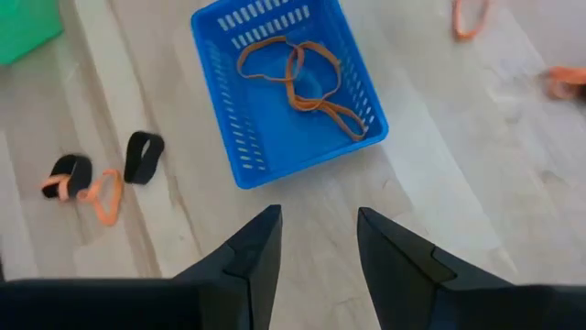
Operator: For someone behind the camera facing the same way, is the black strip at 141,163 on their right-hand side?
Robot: No
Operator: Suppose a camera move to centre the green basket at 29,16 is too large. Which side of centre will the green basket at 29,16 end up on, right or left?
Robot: Right
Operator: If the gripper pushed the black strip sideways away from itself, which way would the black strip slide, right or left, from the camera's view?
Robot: Left
